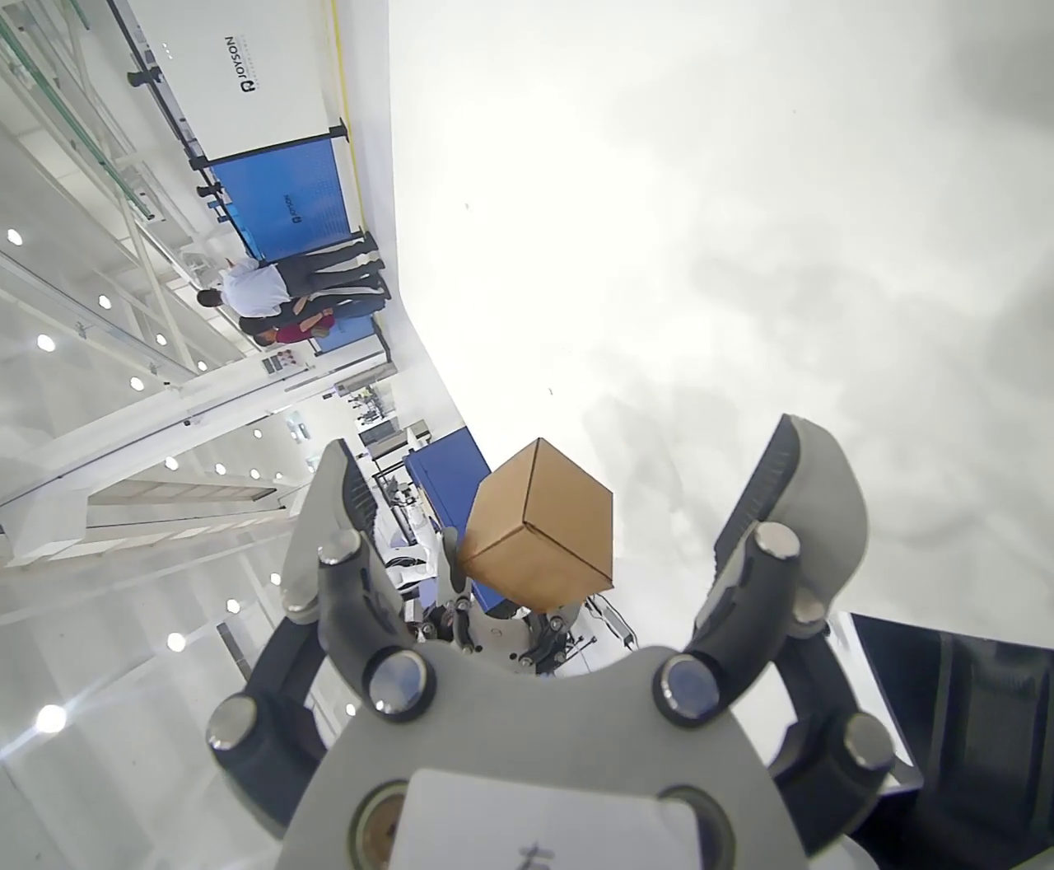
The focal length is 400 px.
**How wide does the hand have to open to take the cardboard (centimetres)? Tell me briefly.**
Just about 12 cm.

